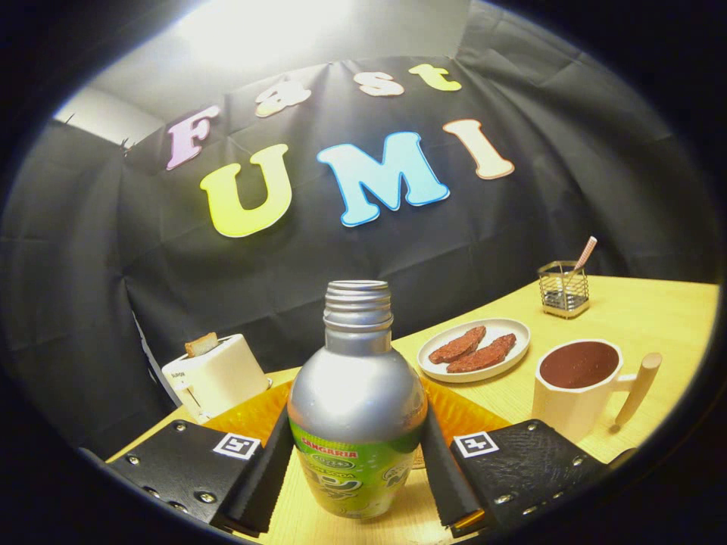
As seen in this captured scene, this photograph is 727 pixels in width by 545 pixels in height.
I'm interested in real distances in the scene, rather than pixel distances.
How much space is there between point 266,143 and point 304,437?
0.86 meters

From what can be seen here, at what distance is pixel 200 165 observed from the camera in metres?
0.66

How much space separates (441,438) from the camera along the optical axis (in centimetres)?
7.2

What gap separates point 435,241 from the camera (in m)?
0.64

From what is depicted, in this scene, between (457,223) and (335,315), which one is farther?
(457,223)

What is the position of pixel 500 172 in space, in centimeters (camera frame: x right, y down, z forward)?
(44.3, -37.3, 65.3)

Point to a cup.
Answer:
(578, 386)

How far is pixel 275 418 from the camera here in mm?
89

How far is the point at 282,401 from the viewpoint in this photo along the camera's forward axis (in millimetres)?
106

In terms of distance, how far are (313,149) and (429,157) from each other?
0.34 metres

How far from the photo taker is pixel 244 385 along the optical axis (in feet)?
1.21

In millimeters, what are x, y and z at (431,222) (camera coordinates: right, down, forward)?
(181, -153, 637)

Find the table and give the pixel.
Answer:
(647, 317)

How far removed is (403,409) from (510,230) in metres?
0.73

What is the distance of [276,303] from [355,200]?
0.38 meters

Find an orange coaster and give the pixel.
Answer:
[464,413]

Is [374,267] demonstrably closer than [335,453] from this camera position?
No

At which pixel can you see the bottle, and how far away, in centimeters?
(355, 401), 8.3 centimeters

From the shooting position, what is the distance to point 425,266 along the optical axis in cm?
63.2

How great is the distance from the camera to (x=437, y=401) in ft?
0.34

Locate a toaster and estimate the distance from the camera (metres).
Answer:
(216,378), 0.309 metres

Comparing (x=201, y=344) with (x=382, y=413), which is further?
(x=201, y=344)

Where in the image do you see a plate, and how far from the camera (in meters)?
[474,349], 0.353 meters
